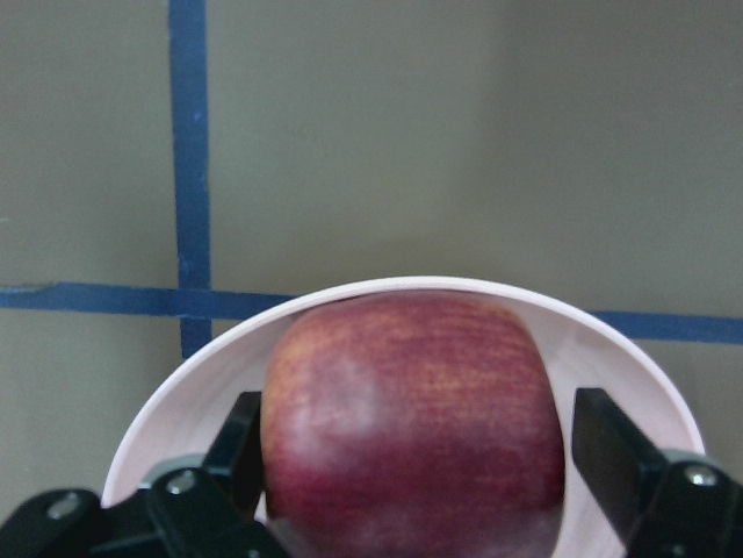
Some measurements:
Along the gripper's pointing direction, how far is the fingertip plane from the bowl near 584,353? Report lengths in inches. 0.5 inches
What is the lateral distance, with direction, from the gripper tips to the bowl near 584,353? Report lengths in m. right: 0.051 metres
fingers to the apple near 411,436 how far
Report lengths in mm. 52 millimetres
